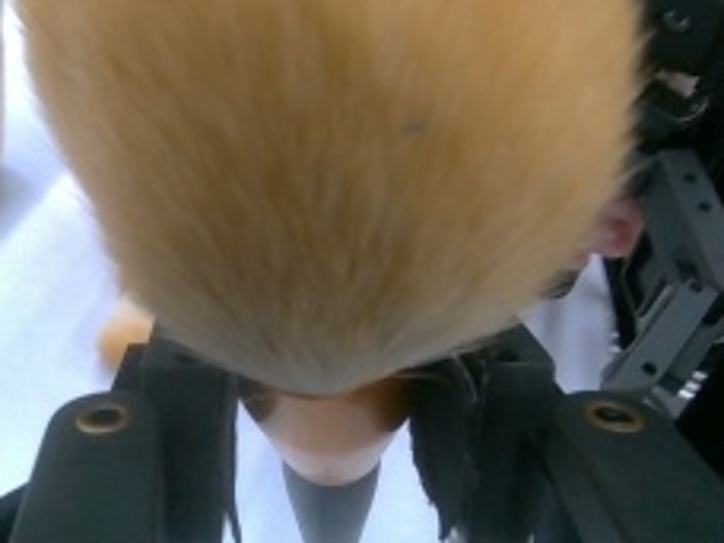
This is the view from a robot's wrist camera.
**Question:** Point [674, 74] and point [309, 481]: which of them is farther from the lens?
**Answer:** point [674, 74]

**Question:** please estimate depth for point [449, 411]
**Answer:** ~90 millimetres

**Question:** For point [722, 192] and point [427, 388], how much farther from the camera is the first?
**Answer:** ~111 millimetres

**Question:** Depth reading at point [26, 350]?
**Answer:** ~241 millimetres

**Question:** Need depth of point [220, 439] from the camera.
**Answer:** ~80 millimetres

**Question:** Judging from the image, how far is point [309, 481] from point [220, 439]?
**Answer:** ~42 millimetres

